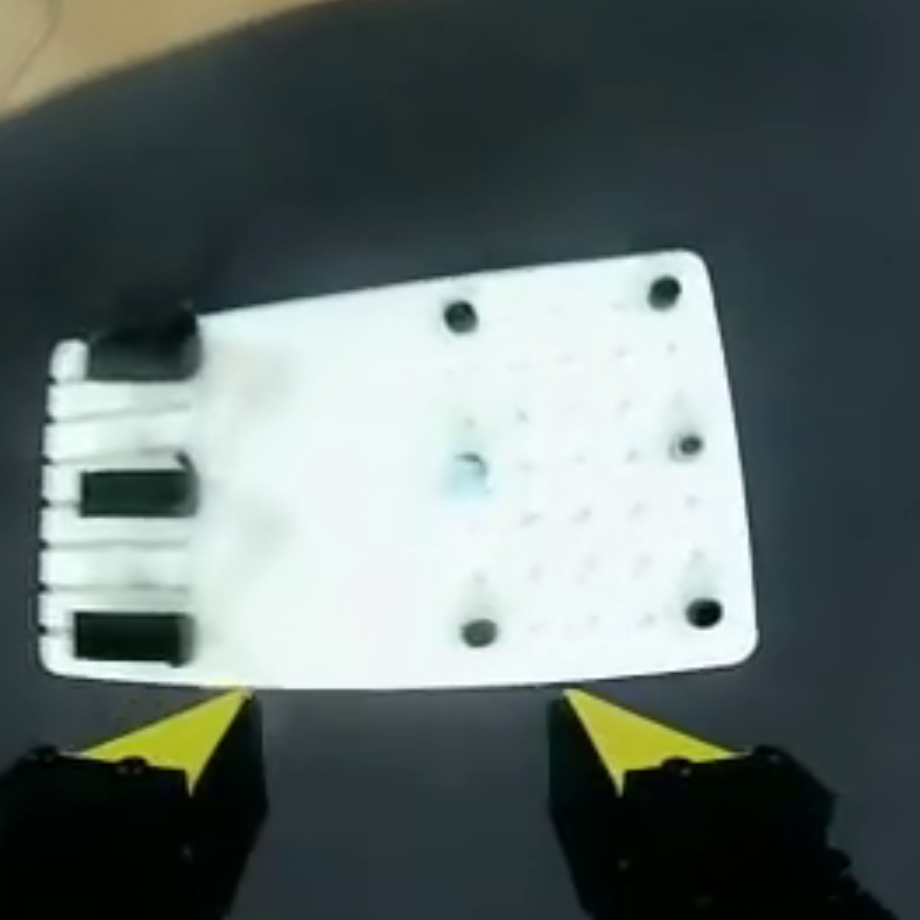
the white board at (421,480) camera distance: 27.9 centimetres
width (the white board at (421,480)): 15.8 centimetres
